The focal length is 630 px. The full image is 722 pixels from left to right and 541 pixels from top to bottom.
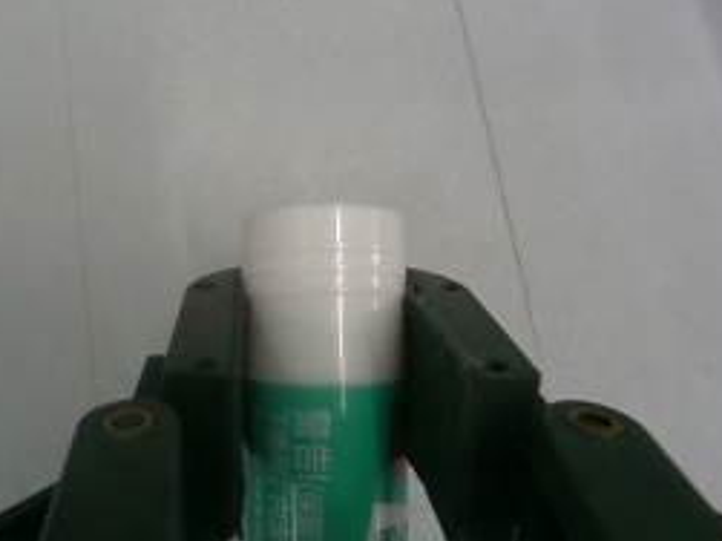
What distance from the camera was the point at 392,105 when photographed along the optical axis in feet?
0.48

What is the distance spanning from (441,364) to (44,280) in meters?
0.09

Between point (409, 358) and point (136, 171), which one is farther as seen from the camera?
point (136, 171)

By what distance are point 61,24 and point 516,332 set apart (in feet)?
0.40

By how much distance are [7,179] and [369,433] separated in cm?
9.5

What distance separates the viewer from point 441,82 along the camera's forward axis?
14.9cm

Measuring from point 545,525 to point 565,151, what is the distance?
0.320ft

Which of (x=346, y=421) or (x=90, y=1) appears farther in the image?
(x=90, y=1)

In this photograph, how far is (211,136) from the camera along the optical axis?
13.6 cm

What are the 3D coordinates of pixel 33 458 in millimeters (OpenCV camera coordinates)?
(-65, 37, 115)

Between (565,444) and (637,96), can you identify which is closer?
(565,444)

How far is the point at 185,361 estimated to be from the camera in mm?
76

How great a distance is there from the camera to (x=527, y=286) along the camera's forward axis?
14.1 centimetres

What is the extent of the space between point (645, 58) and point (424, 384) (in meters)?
0.11

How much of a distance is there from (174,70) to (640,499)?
121 mm

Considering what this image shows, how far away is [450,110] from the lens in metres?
0.15

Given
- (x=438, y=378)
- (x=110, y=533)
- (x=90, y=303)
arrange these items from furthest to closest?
(x=90, y=303) → (x=438, y=378) → (x=110, y=533)

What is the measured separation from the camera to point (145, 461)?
6.3cm

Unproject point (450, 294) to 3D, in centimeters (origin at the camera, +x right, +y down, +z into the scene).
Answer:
(1.3, 0.4, 9.9)

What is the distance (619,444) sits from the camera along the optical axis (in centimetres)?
7.4

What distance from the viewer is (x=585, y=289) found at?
14.4 cm

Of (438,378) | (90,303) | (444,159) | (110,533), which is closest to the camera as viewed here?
(110,533)

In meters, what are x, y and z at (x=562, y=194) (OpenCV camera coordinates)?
(0.044, -0.017, 0.148)
